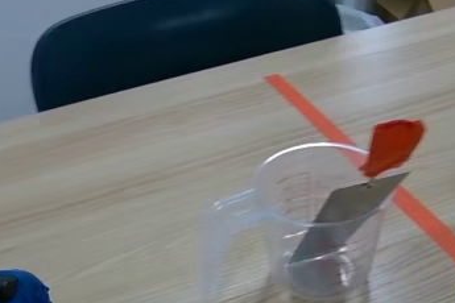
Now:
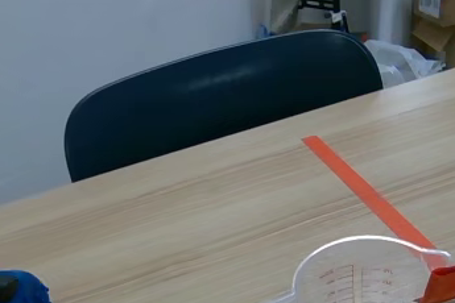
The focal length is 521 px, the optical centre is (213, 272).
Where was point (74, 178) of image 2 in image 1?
[40, 108]
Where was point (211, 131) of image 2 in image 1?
[177, 68]
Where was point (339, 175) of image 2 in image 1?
[299, 109]
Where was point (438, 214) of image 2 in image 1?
hidden
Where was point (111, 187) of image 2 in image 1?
[78, 117]
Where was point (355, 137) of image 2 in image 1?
[315, 76]
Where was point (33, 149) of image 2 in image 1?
out of view
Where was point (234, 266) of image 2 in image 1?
[198, 186]
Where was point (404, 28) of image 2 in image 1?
out of view
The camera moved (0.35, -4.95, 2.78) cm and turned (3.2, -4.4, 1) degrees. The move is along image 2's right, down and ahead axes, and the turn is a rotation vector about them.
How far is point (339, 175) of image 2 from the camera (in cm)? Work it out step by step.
Same point in image 1: (299, 109)
Lens distortion: small
Corrected for the turn = (299, 109) rotated by (-3.2, 4.4, -1) degrees = (336, 136)
Shift in y = 136 - 175 = -39 px
Pixels from centre = 136 - 272 = -136 px
Depth = (focal length · move down - pixels from centre · move ahead) / shift = (521 · (-4.95) - (-136) · 2.78) / (-39) = (-2578.95 - (-378.08)) / (-39) = -2200.87 / (-39) = 56.4 cm
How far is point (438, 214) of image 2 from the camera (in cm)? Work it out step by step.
Same point in image 1: hidden, so can't triangulate
Depth by eye ≈ 48.1 cm
